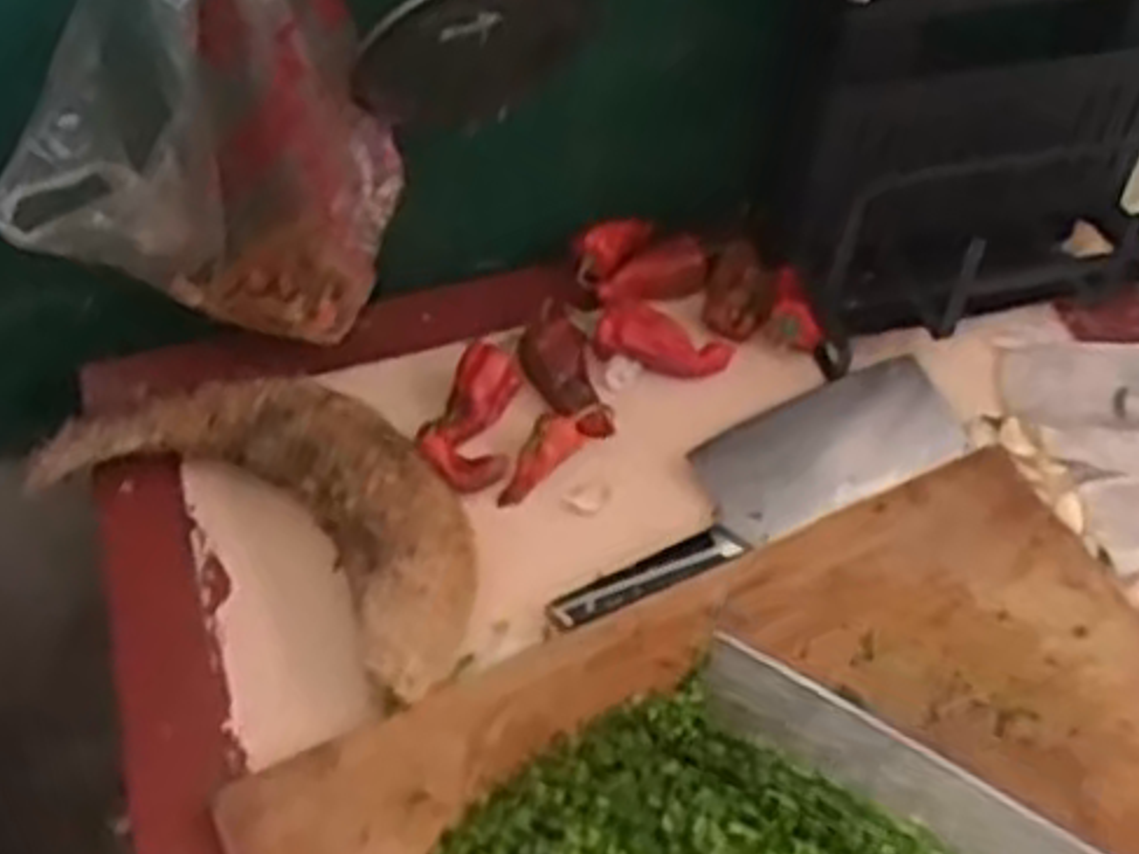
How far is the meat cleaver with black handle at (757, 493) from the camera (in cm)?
89.5
